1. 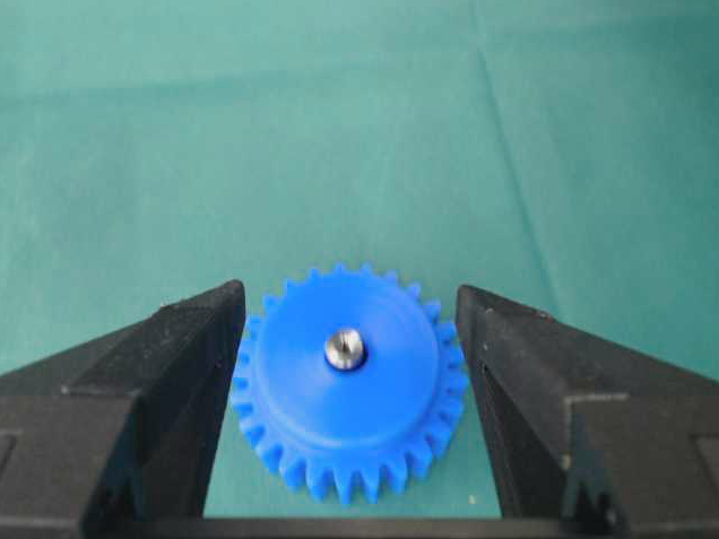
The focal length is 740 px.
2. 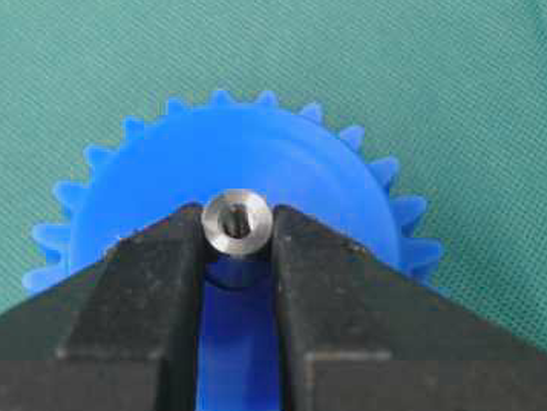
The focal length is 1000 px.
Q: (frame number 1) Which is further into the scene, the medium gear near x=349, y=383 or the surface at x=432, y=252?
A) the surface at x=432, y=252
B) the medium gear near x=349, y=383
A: A
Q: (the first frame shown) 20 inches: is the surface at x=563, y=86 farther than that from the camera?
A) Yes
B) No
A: B
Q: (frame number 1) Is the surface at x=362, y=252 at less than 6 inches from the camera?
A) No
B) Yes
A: A
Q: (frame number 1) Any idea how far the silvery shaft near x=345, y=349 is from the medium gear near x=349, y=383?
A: 0.4 inches
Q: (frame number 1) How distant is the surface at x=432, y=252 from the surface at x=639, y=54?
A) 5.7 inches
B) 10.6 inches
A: A
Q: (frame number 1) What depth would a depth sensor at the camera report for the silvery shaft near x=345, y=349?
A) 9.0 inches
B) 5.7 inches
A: A
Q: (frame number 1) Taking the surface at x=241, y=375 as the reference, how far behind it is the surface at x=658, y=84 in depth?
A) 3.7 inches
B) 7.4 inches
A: A
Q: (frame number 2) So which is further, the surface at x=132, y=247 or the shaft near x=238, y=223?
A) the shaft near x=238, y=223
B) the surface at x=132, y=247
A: A
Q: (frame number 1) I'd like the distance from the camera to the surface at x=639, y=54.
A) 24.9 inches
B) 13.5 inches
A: B
